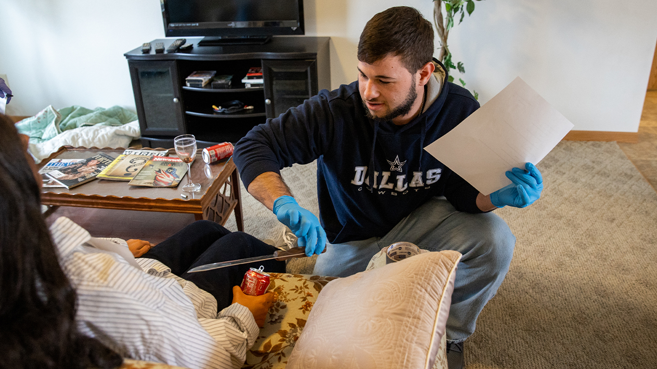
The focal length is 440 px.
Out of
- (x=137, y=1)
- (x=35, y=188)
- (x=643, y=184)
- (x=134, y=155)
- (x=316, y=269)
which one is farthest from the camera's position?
(x=137, y=1)

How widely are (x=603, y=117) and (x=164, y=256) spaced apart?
111 inches

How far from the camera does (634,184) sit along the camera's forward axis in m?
2.35

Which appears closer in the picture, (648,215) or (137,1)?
(648,215)

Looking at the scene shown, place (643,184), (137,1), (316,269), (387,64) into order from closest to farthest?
(387,64) < (316,269) < (643,184) < (137,1)

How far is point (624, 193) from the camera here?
2.26m

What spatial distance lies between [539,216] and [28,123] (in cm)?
319

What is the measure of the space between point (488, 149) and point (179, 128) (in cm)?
219

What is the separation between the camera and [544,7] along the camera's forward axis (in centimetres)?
257

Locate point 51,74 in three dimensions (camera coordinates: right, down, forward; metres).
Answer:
(-2.00, -0.80, 3.17)

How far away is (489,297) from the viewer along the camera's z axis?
1231 millimetres

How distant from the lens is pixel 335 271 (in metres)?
1.45

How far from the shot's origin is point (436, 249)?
1.30 meters

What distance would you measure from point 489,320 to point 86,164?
1629mm

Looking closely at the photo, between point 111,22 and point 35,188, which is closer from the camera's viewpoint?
point 35,188

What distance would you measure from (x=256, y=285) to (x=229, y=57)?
6.11 feet

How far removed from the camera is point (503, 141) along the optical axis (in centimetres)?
110

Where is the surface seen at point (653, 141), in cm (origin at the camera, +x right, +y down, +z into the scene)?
(211, -28, 284)

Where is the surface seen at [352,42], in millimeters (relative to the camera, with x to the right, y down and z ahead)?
(159, -926, 2854)

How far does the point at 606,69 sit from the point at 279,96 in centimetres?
200

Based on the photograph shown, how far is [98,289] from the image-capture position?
0.60m

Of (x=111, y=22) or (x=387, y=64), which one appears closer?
(x=387, y=64)

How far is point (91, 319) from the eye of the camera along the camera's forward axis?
61cm
